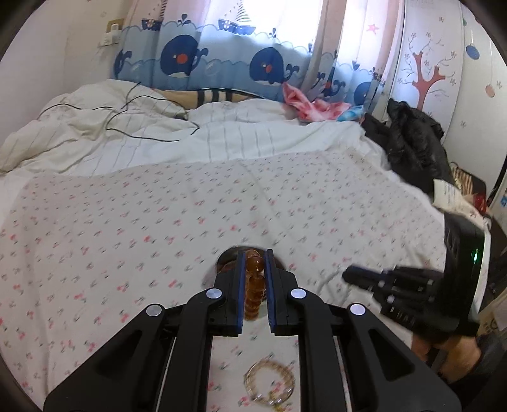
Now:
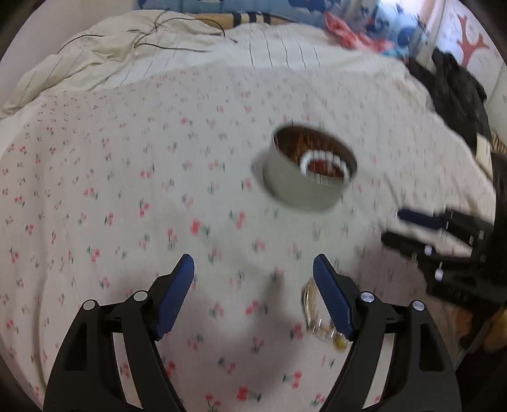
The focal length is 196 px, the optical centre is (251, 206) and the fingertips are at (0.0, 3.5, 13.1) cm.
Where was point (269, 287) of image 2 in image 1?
[219, 374]
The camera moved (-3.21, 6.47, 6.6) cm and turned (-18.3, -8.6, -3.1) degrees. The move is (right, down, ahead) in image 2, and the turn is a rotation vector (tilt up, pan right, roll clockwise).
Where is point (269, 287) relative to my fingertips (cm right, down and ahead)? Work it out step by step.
Match in image 1: (219, 374)
Lens distortion: too large to triangulate
Estimated depth ~ 15.4 cm
Right of the camera ~ 1.5 cm
Down from the camera ~ 6.8 cm
From the fingertips = (right, down, depth) - fingertips = (1.5, 6.8, 15.4) - (0.0, 3.5, 13.1) = (1.5, 3.3, 2.3) cm
Between the fingers? no
